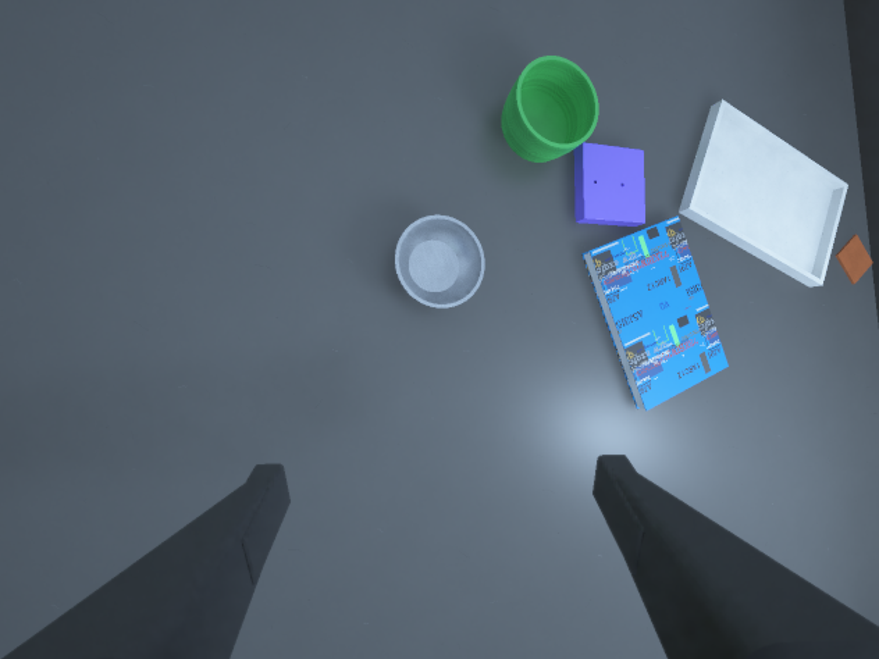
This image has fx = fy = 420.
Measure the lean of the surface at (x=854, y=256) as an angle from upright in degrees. 90
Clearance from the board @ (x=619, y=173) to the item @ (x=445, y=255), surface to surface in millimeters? 141
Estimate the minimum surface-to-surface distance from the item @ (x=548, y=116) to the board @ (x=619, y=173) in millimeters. 9
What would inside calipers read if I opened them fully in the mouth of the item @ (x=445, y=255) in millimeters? 85
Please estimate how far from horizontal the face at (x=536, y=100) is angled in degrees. 0
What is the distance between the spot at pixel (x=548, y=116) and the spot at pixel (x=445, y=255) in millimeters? 211
